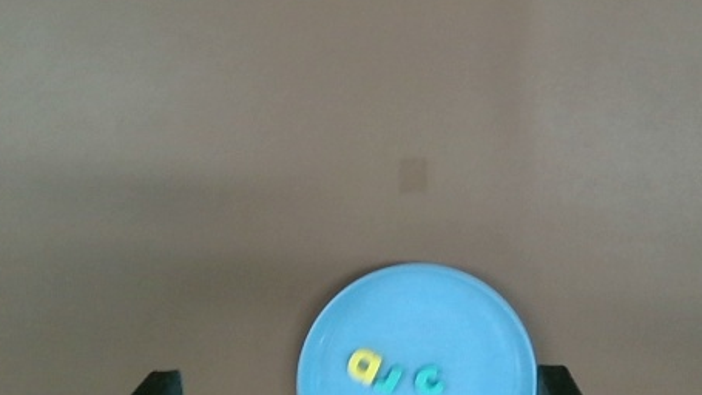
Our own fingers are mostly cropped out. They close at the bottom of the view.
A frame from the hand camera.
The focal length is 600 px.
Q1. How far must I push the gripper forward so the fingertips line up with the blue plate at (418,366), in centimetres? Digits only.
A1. 33.5

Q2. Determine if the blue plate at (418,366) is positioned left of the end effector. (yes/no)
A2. no

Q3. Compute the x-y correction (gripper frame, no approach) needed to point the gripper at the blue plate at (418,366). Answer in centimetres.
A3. right by 2.5 and down by 14.8

